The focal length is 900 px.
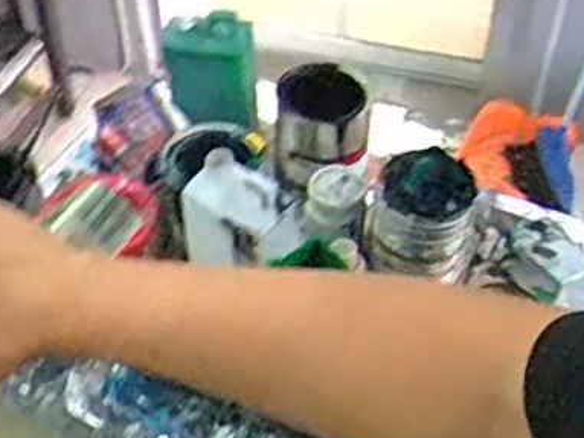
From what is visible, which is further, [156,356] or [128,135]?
[128,135]

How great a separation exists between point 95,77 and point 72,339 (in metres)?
2.112

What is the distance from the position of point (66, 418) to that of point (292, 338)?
0.514 m

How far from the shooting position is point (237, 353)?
0.446 meters

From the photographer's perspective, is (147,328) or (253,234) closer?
(147,328)

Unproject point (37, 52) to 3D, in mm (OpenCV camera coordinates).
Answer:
(-649, -424, 2319)

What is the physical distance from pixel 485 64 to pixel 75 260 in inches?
99.63

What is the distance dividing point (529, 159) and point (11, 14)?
137.2 cm

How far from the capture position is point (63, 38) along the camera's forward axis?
7.827ft

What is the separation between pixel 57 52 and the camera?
2382mm

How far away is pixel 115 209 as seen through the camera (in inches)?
21.51

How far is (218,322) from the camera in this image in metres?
0.448

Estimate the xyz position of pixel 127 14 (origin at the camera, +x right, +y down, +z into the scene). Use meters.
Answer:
(-0.448, -0.556, 2.460)

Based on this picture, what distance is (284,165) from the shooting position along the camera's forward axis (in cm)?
97.6

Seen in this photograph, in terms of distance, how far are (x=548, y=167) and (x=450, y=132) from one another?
28.3 cm

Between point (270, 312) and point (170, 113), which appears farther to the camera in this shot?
point (170, 113)

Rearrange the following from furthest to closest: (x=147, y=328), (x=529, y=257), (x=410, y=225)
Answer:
1. (x=529, y=257)
2. (x=410, y=225)
3. (x=147, y=328)

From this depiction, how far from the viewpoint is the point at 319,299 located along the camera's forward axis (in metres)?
0.453

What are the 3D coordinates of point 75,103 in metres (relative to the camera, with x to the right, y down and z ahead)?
(-0.587, -0.315, 2.462)

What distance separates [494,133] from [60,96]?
1177 mm

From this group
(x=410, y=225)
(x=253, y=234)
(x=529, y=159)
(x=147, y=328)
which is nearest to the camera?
(x=147, y=328)

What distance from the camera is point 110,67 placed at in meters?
2.467

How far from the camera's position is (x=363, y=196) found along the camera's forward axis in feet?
3.021
